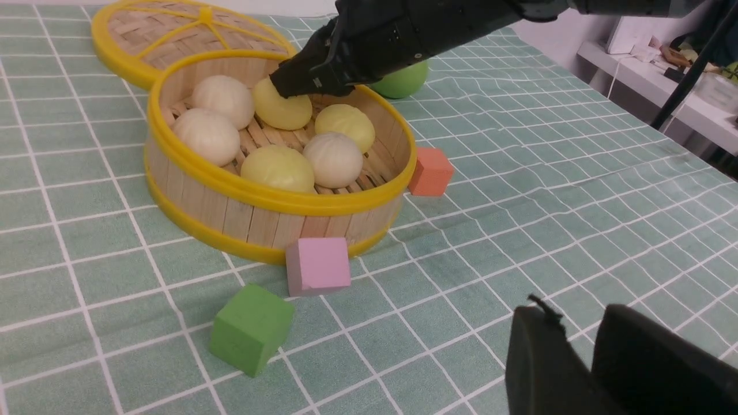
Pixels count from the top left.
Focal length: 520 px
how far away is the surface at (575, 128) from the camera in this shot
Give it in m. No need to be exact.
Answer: 0.79 m
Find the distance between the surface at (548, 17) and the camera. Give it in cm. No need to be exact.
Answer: 34 cm
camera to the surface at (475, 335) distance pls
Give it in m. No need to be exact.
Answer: 0.39 m
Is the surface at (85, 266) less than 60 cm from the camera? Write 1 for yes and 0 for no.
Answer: 1
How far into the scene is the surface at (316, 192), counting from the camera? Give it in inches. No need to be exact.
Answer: 17 in
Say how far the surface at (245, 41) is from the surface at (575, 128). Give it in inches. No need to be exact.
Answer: 20 in
